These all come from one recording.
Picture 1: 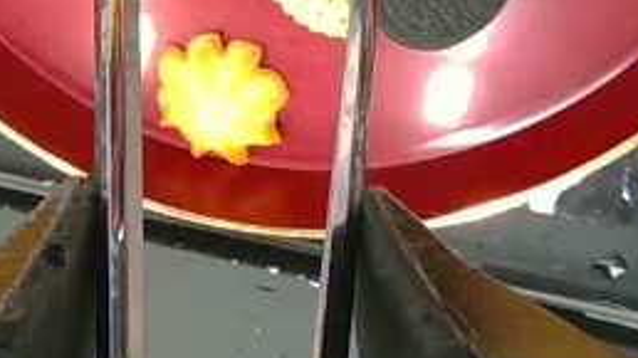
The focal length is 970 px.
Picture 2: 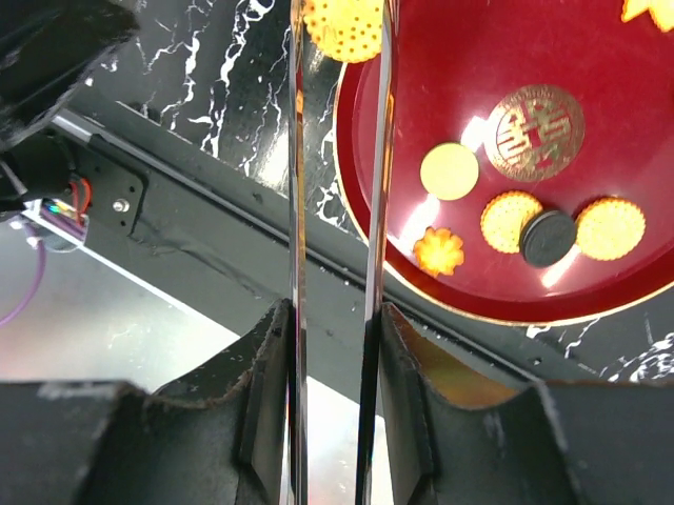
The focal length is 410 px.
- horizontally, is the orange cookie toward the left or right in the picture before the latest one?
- left
